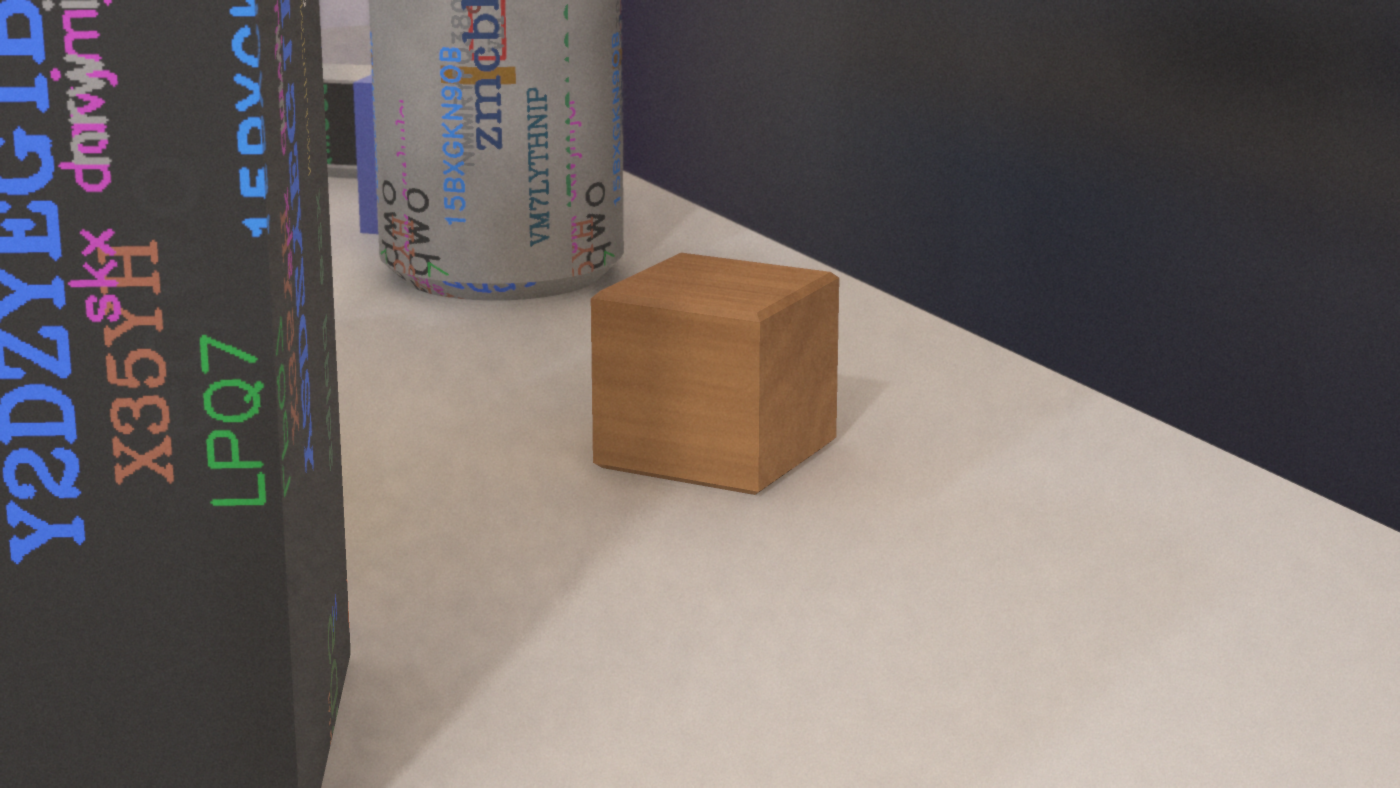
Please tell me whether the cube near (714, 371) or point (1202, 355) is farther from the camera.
Point (1202, 355)

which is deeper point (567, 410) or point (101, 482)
Point (567, 410)

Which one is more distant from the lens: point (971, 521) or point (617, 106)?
Point (617, 106)

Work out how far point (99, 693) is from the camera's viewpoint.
About 31.2 cm

